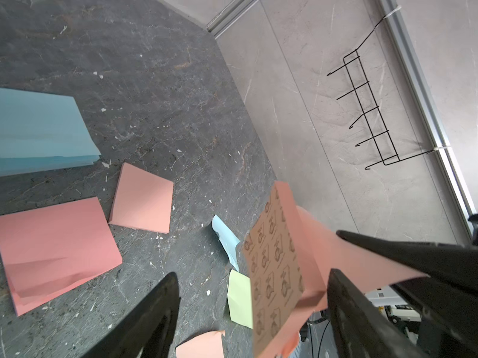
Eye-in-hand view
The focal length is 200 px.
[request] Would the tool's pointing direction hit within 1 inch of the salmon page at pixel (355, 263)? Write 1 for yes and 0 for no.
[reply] 0
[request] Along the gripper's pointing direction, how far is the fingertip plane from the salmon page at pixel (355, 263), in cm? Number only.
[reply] 1.0
